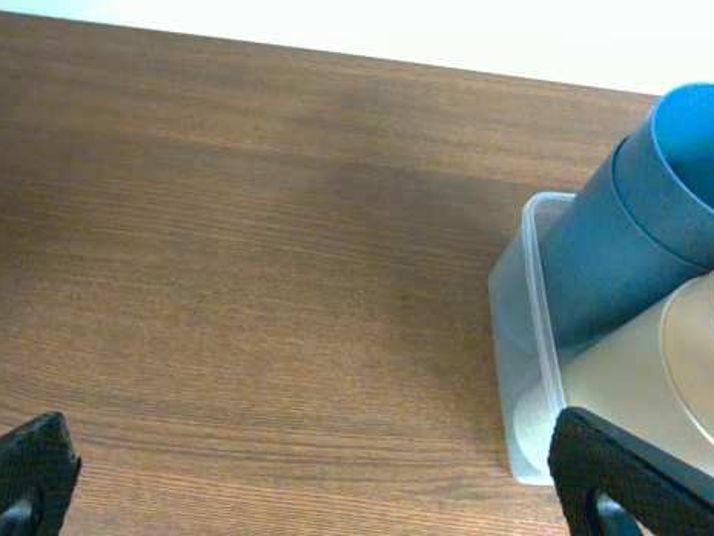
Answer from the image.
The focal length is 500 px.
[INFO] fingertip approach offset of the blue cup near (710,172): 190 millimeters
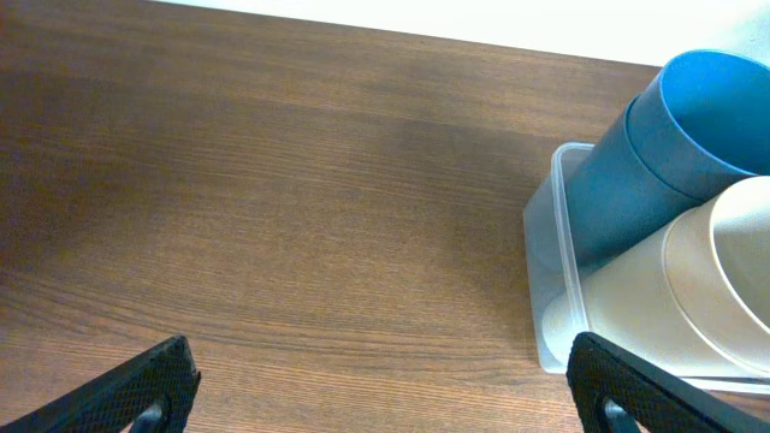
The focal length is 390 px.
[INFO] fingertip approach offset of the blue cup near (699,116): 190 millimeters
